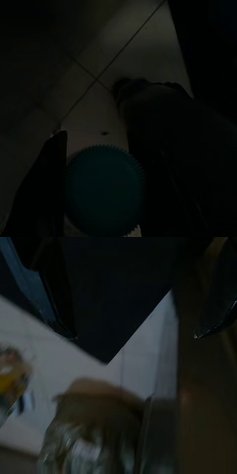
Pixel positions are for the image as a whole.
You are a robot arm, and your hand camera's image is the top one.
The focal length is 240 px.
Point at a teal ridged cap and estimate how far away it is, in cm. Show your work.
Location: (104, 191)
Edges: (64, 190), (143, 194)
Span in the image = sqrt((143 - 64)^2 + (194 - 190)^2) = 79 px
True span ≈ 2.6 cm
Depth = focal length * true span / span in the image = 240 * 2.6 / 79 = 7.9 cm
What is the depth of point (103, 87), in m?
0.63
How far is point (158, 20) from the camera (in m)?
0.59
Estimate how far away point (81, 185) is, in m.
0.08
